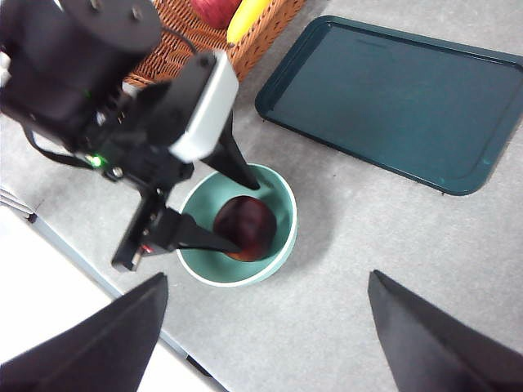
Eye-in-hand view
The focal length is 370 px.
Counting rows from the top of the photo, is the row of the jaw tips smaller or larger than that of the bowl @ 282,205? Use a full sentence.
The row number is larger for the jaw tips.
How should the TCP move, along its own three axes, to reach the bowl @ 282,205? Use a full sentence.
The hand-frame displacement from the fingertips to the bowl @ 282,205 is 14 mm right, 69 mm down and 231 mm forward.
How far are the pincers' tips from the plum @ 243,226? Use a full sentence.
The distance from the fingertips to the plum @ 243,226 is 203 mm.
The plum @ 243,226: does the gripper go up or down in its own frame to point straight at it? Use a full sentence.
To aim directly at the plum @ 243,226, the end effector must shift, in its own frame, down.
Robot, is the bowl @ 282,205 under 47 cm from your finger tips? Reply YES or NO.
YES.
